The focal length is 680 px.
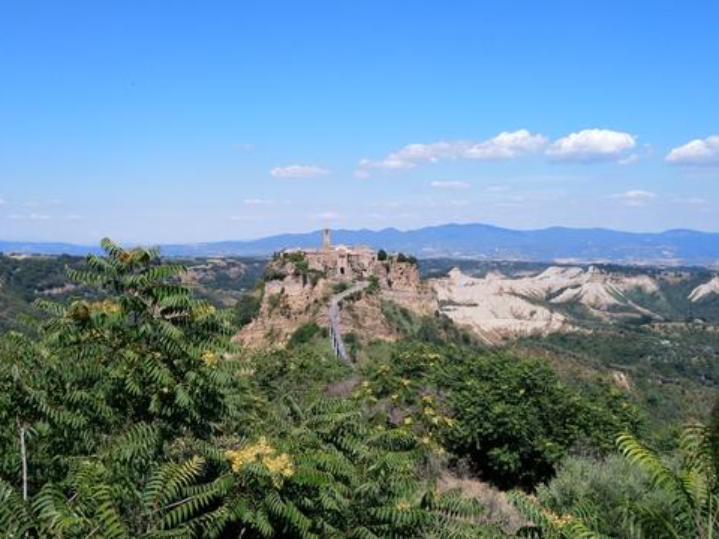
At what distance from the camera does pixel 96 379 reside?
841 cm

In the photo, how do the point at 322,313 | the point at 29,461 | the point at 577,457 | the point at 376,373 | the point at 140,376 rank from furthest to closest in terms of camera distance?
the point at 322,313 → the point at 376,373 → the point at 577,457 → the point at 140,376 → the point at 29,461

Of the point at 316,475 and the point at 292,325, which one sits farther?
the point at 292,325

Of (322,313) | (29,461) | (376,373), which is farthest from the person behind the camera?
(322,313)

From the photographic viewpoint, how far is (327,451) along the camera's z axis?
922cm

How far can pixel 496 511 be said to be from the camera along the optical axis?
1404 cm

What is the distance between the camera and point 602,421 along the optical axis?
23110 mm

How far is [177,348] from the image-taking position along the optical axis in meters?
8.88

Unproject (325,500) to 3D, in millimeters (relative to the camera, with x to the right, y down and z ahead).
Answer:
(-387, 2654, 7799)

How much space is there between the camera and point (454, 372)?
29.5m

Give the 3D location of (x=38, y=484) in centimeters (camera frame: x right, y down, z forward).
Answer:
(-343, 230, 724)

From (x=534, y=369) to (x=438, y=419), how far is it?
5.90 meters

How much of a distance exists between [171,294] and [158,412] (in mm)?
1539

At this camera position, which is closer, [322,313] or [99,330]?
[99,330]

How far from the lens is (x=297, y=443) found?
9.04m

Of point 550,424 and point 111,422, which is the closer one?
point 111,422

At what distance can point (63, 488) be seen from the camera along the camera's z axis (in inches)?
276

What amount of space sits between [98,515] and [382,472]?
4.51 meters

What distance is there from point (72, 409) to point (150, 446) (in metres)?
1.06

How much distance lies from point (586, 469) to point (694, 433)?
10.0 metres

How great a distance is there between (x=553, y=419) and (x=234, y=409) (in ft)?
50.2

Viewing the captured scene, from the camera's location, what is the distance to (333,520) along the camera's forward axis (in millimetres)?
8324

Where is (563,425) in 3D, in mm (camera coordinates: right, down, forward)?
(6723, 5156, 22496)
